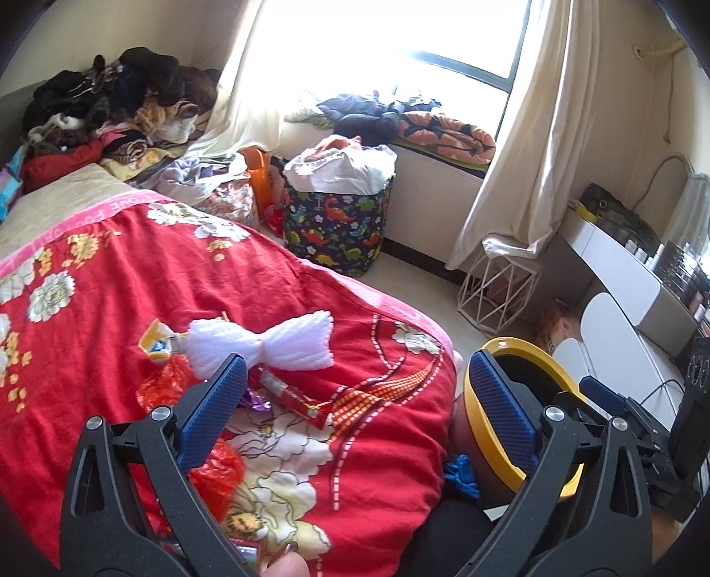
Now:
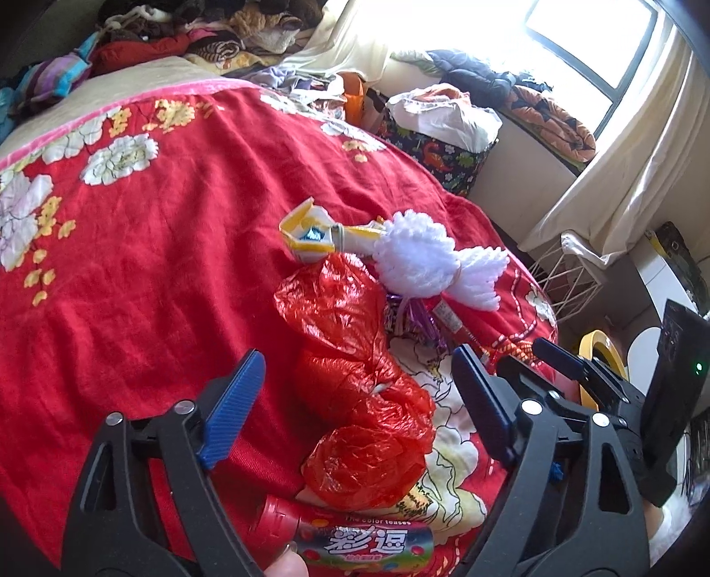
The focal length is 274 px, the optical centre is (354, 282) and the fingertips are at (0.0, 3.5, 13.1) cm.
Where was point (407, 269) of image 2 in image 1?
[199, 363]
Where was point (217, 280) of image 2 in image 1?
[110, 386]
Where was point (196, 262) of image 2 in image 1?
[98, 376]
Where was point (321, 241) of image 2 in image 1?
[162, 351]
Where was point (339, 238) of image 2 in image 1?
[177, 344]
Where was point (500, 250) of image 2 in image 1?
[321, 313]
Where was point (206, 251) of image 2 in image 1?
[103, 368]
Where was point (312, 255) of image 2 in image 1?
[159, 361]
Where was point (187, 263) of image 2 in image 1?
[94, 377]
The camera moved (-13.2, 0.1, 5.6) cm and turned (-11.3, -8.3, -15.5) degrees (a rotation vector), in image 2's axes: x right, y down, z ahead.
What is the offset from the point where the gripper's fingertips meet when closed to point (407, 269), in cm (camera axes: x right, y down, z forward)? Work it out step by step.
Match in image 1: (199, 363)
Lens distortion: too large to triangulate
Depth ~ 15.3 cm
Right of the camera = (x - centre x) * depth / focal length = (407 - 354) * 15.3 / 274 = 3.0 cm
Down from the camera = (y - centre y) * depth / focal length = (269 - 282) * 15.3 / 274 = -0.7 cm
From the fingertips = (right, down, depth) - fingertips = (3.0, -0.7, 15.3) - (0.0, 3.5, 13.1) = (3.0, -4.2, 2.2) cm
Is that point where the fingertips would close? no
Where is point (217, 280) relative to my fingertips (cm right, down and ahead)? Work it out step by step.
Match in image 1: (110, 386)
Lens distortion: too large to triangulate
Depth ~ 15.1 cm
Right of the camera ~ -8.3 cm
Down from the camera ~ -0.1 cm
From the fingertips = (right, down, depth) - fingertips = (-8.3, -0.1, 15.1) - (0.0, 3.5, 13.1) = (-8.3, -3.6, 2.0) cm
Is that point where the fingertips would close? no
